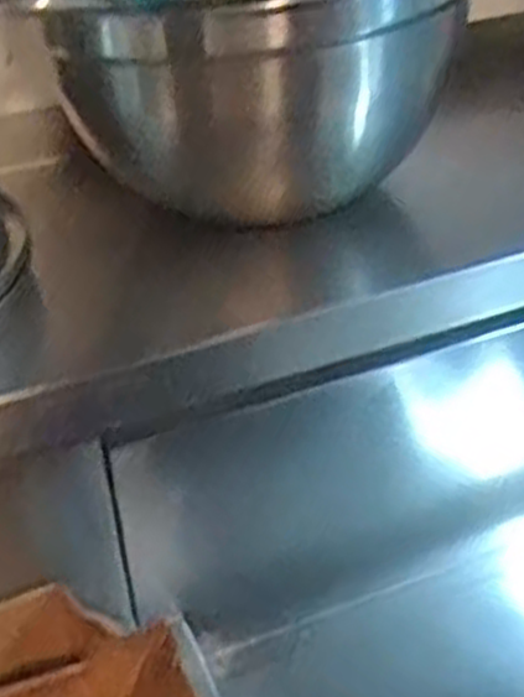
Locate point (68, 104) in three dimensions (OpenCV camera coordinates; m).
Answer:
(-0.111, -0.139, 0.554)

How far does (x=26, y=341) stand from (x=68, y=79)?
0.485 ft

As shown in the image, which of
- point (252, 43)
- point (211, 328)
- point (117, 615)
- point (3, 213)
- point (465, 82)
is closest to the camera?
point (252, 43)

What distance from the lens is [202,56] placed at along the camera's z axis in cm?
50.4

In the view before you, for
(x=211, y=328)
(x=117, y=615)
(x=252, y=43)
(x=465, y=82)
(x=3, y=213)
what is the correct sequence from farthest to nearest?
(x=117, y=615) > (x=465, y=82) > (x=211, y=328) > (x=3, y=213) > (x=252, y=43)

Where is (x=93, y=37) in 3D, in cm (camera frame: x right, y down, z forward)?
(-8.7, -16.1, 50.2)

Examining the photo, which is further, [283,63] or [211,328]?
[211,328]

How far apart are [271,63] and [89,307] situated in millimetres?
213

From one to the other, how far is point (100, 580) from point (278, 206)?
40.4cm

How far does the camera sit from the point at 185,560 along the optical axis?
2.818 feet

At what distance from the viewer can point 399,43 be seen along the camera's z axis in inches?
20.95

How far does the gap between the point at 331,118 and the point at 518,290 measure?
0.168m

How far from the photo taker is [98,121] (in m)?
0.548

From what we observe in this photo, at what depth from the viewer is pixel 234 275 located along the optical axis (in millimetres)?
604

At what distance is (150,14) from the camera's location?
0.486 meters

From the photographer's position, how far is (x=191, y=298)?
0.619 m

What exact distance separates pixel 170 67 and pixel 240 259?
5.19 inches

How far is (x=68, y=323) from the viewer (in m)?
0.649

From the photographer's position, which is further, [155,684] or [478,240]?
[478,240]

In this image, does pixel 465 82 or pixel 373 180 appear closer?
pixel 373 180

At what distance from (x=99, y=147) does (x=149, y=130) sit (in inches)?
1.73

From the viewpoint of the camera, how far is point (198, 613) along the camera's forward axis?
0.872m

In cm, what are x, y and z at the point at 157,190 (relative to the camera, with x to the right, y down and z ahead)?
(-6.0, -9.2, 56.4)
